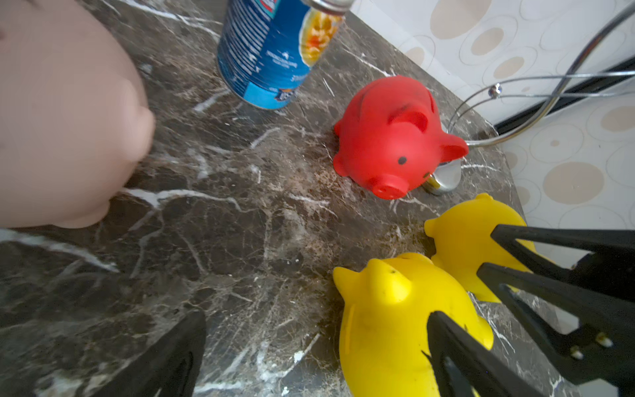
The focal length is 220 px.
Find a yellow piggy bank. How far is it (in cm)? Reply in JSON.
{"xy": [402, 288], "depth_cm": 15.0}
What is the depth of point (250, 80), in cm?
19.8
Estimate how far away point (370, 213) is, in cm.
27.2
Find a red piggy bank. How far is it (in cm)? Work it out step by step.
Position in the image: (395, 144)
Endpoints: (356, 94), (420, 185)
Apparent size = sqrt((420 - 356)^2 + (185 - 94)^2) = 111 px
Actual size ≈ 10.7 cm
Distance from the camera = focal length * actual size / apparent size = 220 * 10.7 / 111 = 21.2 cm
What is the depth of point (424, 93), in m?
0.209
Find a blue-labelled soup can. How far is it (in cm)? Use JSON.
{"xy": [276, 36], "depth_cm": 16.2}
